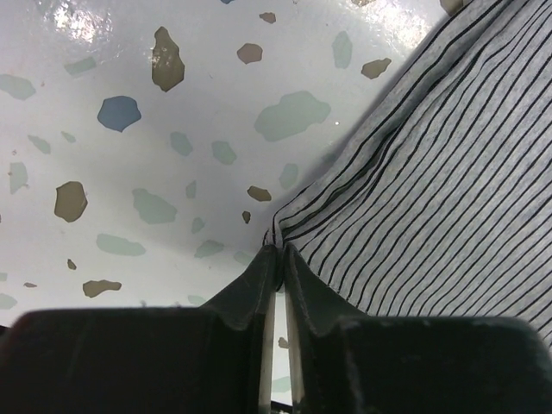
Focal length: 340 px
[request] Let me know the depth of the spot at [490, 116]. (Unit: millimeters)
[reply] 125 millimetres
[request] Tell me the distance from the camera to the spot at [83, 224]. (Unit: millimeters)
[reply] 144 millimetres
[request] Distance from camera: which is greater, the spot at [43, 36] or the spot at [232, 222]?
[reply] The spot at [232, 222]
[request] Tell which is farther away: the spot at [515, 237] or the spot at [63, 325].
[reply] The spot at [515, 237]
